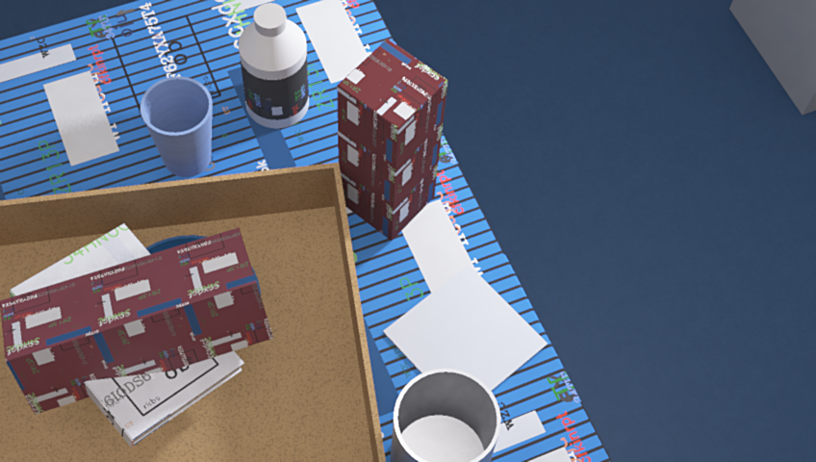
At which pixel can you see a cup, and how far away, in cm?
[176, 115], 122.6 cm

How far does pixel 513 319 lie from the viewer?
1.174 m

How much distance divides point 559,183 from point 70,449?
4.622 ft

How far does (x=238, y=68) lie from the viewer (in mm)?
1305

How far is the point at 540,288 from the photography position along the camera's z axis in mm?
2236

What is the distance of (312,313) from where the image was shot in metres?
1.168

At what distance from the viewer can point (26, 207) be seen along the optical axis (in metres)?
1.137

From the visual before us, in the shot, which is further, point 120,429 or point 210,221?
point 210,221

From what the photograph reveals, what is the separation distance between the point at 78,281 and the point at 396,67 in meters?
0.329

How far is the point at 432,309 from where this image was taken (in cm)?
117.5

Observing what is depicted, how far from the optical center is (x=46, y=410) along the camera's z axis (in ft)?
3.490

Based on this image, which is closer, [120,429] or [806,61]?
[120,429]

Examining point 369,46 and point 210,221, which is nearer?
point 210,221

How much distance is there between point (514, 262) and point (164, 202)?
1174mm

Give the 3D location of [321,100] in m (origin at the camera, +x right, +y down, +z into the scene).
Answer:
(-0.089, -0.135, 1.289)

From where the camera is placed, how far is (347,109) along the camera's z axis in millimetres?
1077

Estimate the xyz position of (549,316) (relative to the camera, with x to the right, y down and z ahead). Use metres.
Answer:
(0.252, 0.151, 2.210)

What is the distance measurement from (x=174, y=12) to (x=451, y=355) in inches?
19.34
